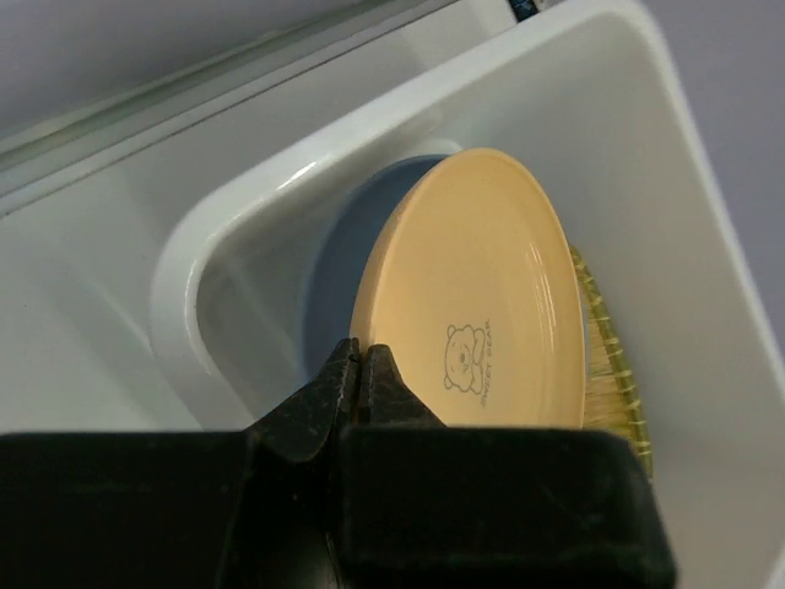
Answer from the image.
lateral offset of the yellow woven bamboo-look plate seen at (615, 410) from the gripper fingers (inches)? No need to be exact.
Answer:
Approximately 7 in to the right.
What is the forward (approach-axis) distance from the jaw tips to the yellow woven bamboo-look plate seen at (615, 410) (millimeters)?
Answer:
Around 78 mm to go.
